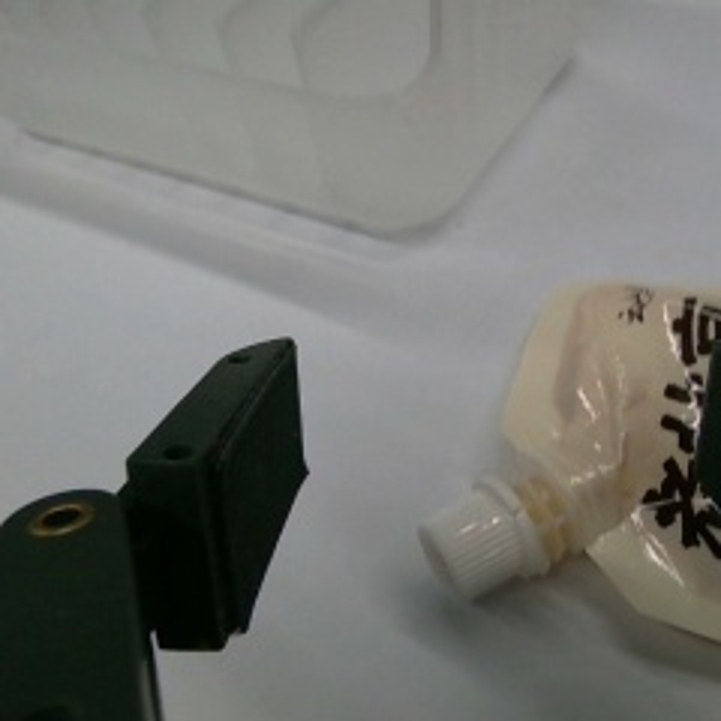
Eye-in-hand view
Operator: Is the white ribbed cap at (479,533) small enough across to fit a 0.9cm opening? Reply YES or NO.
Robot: NO
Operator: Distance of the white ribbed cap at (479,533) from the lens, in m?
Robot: 0.129m
